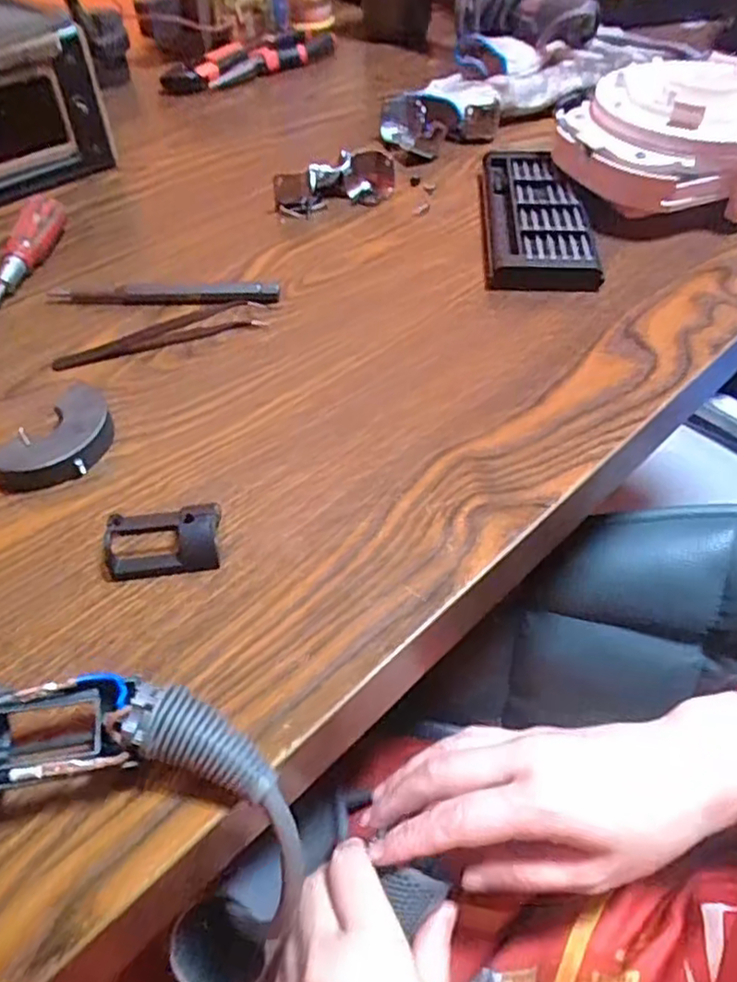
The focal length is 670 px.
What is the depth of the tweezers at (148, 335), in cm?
37.8
